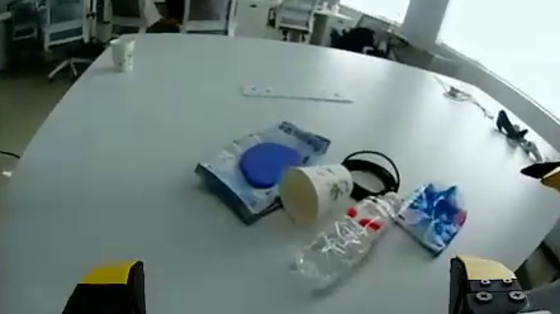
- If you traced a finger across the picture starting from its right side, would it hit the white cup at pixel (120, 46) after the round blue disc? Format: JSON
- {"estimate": "yes"}
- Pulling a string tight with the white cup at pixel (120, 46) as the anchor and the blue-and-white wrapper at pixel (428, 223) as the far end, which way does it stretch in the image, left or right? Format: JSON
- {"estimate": "right"}
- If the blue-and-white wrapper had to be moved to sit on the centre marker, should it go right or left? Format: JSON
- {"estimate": "left"}
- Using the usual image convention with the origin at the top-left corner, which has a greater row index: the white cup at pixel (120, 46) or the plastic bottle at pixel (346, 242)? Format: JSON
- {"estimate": "the plastic bottle"}
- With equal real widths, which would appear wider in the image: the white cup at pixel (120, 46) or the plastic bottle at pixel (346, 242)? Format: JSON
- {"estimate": "the plastic bottle"}
